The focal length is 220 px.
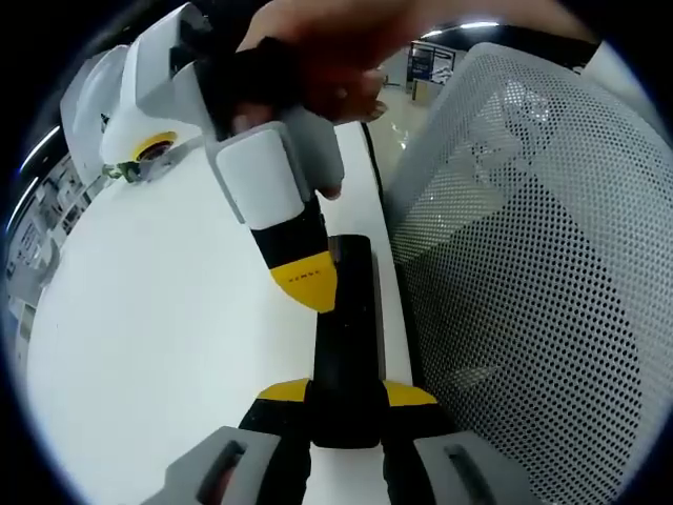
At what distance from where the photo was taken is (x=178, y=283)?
0.172 metres

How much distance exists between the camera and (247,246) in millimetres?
197

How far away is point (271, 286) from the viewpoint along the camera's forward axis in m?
0.170

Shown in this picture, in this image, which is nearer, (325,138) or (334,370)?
(325,138)

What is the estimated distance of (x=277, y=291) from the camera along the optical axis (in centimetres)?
16.8

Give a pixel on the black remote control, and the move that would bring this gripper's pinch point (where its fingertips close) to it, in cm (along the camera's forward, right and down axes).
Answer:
[347, 337], offset (-0.1, 0.2, -1.1)

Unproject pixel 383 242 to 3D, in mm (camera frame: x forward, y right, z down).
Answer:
(195, 31, -23)

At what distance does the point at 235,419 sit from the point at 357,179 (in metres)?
0.275

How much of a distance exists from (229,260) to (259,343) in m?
0.090

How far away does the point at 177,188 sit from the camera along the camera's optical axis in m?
0.291

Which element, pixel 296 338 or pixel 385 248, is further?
pixel 385 248

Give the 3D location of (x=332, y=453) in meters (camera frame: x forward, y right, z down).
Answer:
(0.097, -0.009, 0.109)

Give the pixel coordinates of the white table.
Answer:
(158, 337)

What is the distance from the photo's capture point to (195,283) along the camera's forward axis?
17.2cm

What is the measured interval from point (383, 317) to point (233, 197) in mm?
116

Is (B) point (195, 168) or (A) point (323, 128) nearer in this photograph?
(A) point (323, 128)

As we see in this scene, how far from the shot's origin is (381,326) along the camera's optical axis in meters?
0.135

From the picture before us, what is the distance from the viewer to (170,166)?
37.3 centimetres

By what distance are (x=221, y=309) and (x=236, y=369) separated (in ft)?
0.172
